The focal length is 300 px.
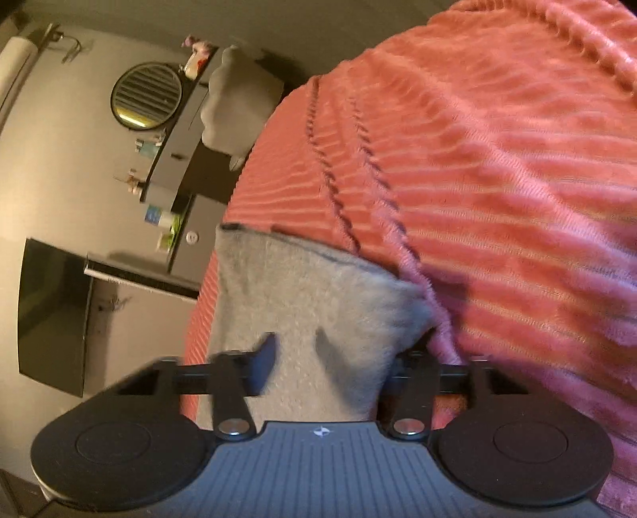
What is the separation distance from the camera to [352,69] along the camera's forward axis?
303mm

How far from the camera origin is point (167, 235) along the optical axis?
4.937 feet

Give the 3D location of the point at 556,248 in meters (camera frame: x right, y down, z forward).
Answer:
(0.087, -0.009, 0.087)

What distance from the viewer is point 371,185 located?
188 mm

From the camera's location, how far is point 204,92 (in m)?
1.164

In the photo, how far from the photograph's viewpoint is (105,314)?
1.517m

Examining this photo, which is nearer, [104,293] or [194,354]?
[194,354]

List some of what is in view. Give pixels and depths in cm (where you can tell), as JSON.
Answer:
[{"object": "pants", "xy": [319, 303]}, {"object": "dark TV", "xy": [52, 315]}, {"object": "bedspread", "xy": [498, 179], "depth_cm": 11.4}]

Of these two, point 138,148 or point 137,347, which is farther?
point 137,347

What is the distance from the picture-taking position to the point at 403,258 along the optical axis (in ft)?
0.500

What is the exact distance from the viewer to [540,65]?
0.101 metres

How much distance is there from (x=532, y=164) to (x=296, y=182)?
23.3cm

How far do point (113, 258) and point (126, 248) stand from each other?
0.339ft

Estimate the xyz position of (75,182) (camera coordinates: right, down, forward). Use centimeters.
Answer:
(-142.3, -50.8, 121.5)

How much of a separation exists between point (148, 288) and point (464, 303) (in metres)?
1.615

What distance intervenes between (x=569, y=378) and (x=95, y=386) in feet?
7.688

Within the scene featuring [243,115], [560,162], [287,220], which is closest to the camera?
[560,162]

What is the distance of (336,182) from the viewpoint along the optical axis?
23.3 cm
